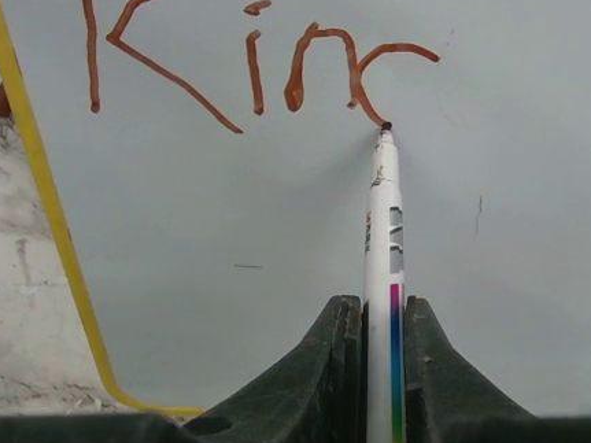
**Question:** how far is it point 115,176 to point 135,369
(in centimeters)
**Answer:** 10.9

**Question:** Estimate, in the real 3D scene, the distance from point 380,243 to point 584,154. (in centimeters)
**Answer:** 9.2

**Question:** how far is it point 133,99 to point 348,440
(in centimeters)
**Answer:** 13.9

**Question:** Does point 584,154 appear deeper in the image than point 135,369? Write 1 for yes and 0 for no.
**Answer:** 0

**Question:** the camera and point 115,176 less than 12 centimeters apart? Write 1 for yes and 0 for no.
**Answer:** 0

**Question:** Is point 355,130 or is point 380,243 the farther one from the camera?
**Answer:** point 355,130

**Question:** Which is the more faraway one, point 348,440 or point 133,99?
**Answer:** point 133,99

